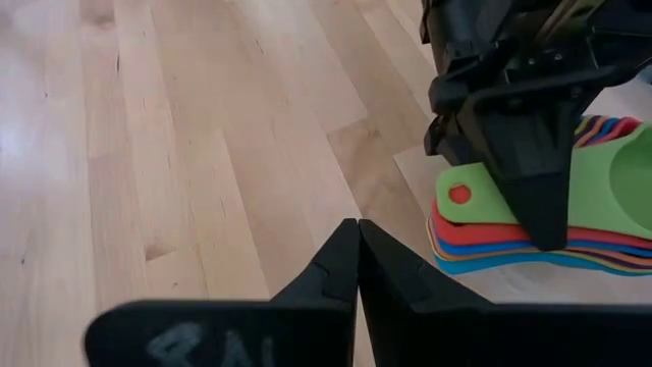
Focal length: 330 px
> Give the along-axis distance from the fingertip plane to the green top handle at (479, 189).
0.047 meters ahead.
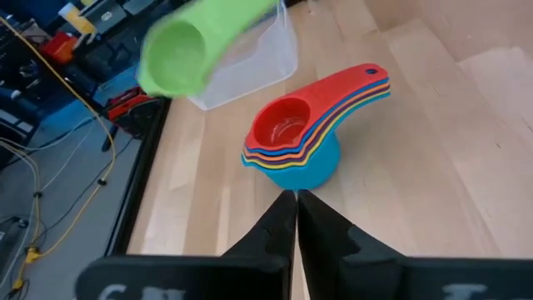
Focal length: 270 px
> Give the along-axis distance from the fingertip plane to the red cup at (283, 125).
0.176 meters ahead.
